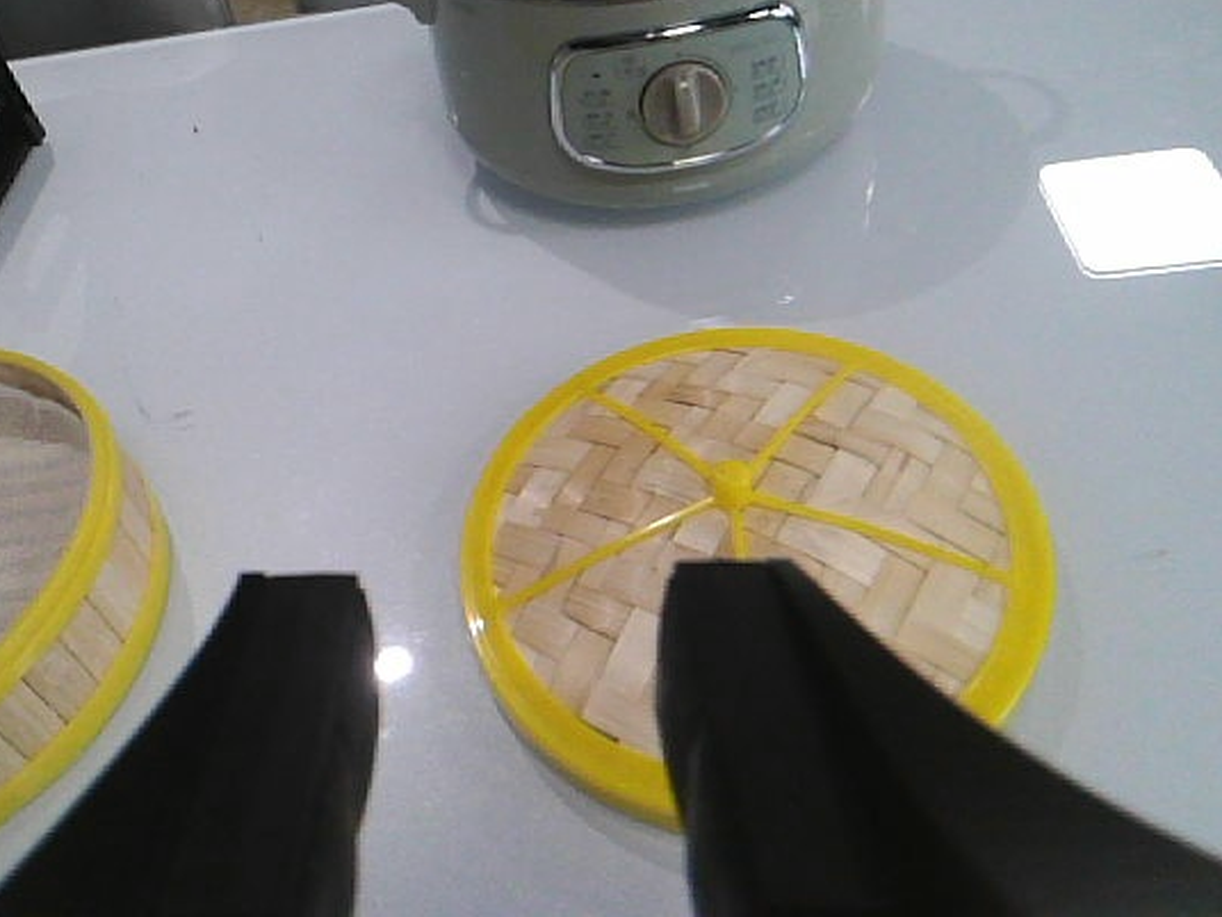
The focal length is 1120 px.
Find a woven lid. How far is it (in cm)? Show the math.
Location: (737, 443)
Edges: (475, 641), (1023, 470)
Size in the image = √((1023 − 475)² + (641 − 470)²) = 574 px
True size ≈ 21.9 cm
Depth = focal length × true size ÷ size in the image = 1120 × 21.9 ÷ 574 = 42.7 cm
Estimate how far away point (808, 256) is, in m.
0.565
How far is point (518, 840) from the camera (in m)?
0.387
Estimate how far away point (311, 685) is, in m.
0.090
